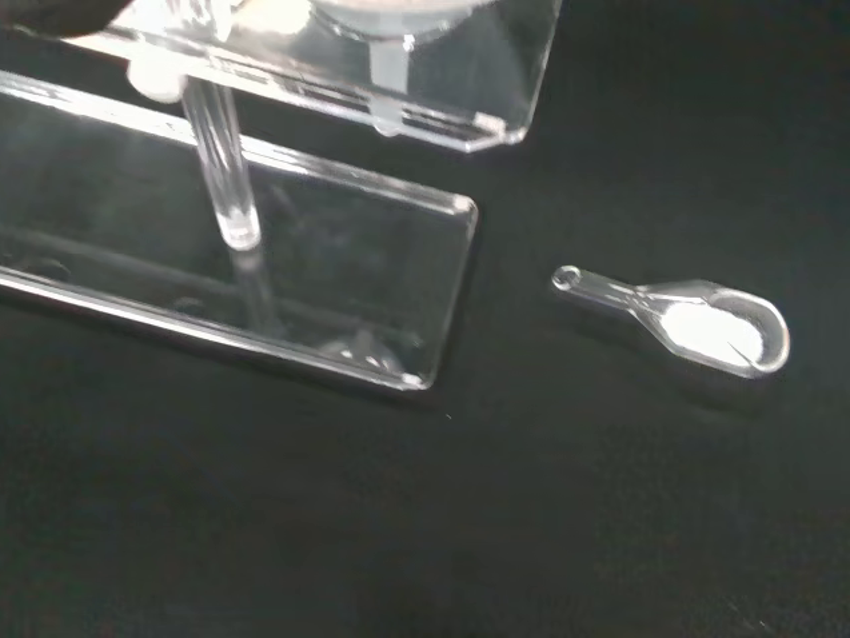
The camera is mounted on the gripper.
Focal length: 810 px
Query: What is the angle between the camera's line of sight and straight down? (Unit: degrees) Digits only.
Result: 21
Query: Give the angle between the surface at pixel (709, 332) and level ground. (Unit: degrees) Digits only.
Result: 16
